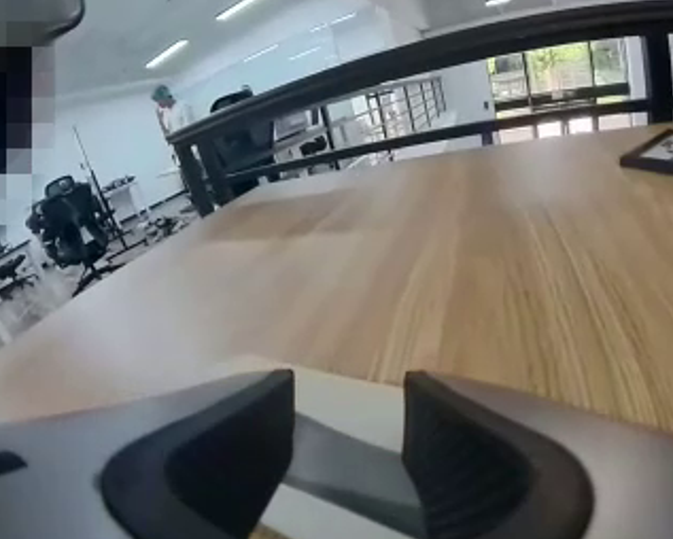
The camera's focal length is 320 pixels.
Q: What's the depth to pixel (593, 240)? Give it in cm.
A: About 23.7 cm.
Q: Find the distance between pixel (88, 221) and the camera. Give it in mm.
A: Maybe 2663 mm.
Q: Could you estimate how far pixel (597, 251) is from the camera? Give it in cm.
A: Maybe 22.3 cm.
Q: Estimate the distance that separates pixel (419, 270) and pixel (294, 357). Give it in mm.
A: 136 mm
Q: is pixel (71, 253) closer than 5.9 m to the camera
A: Yes.
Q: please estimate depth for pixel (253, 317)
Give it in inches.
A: Approximately 11.8 in.
